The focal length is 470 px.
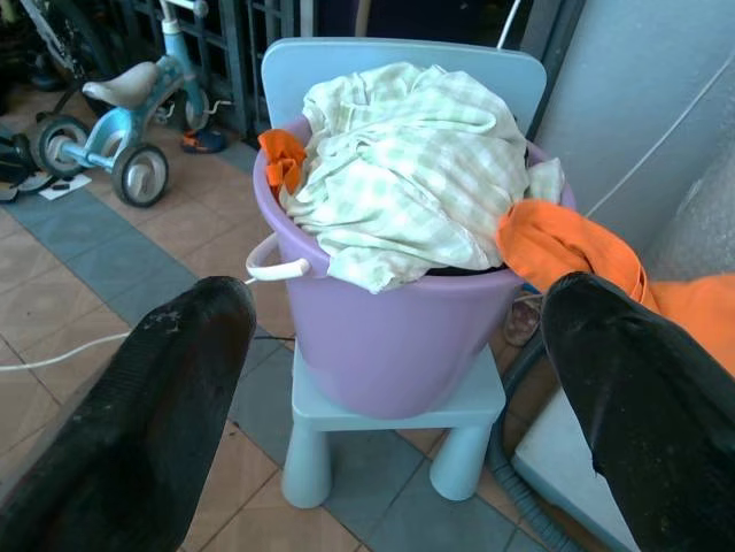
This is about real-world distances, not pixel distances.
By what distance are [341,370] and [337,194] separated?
0.227 meters

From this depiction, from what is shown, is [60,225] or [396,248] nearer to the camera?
[396,248]

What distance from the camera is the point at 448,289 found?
378mm

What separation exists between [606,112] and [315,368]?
0.825 metres

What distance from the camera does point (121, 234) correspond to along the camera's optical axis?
1.240 m

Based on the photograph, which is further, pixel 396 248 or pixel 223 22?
pixel 223 22

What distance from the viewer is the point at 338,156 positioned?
0.445m

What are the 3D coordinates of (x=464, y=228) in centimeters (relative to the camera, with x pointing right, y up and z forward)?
(7.6, 3.7, 38.3)

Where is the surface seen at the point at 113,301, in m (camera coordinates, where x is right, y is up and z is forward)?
(-0.603, -0.065, 1.082)

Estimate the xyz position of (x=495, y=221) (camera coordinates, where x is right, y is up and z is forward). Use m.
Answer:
(0.107, 0.045, 0.403)

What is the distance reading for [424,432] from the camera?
3.051 feet

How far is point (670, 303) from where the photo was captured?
1.166 feet

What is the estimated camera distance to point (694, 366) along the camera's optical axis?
0.209 ft

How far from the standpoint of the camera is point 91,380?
6.2cm

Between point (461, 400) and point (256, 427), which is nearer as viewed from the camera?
point (461, 400)

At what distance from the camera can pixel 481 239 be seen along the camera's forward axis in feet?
1.271

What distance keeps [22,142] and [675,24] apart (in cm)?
162.3

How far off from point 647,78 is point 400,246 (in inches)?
32.68

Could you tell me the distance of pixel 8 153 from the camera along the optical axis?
1345 millimetres

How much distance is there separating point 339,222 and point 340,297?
0.072 meters

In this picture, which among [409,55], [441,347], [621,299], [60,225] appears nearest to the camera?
[621,299]

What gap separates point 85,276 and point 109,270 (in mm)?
54

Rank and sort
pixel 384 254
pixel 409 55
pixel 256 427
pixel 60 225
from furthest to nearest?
pixel 60 225 → pixel 256 427 → pixel 409 55 → pixel 384 254
